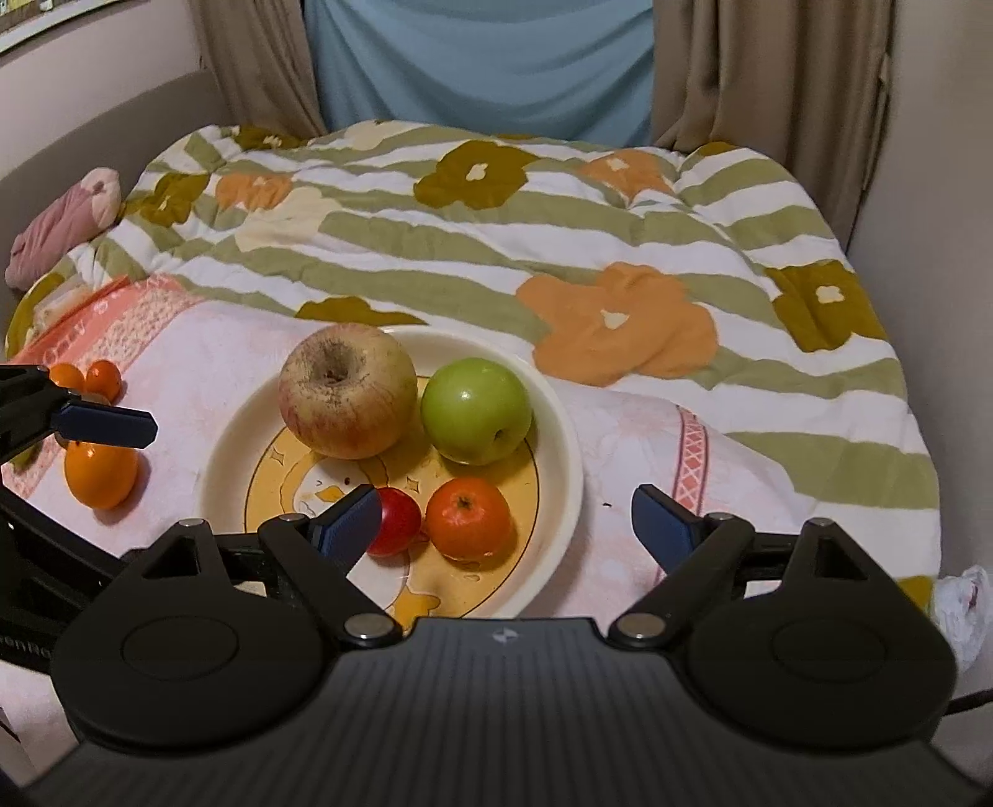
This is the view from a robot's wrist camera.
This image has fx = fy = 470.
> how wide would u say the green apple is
Approx. 2.1 in.
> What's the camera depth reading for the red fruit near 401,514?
Approx. 7.8 in.
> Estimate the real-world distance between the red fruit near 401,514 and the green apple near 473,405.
Approx. 2.4 in.
